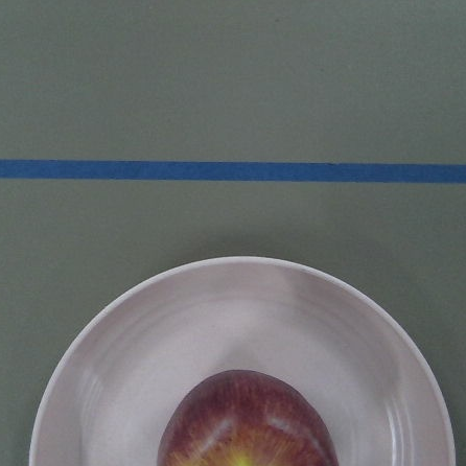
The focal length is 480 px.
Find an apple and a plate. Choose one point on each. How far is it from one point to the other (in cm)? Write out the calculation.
Apple: at (243, 438), depth ≈ 18.3 cm
Plate: at (278, 318), depth ≈ 25.0 cm
Difference in the image plane ≈ 4.3 cm
Depth difference = 25.0 - 18.3 = 6.7 cm
Total distance = √(difference in the image plane² + depth difference²) = √(4.3² + 6.7²) = 8.0 cm
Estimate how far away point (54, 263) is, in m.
0.26
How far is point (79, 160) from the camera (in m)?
0.26
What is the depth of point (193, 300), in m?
0.25
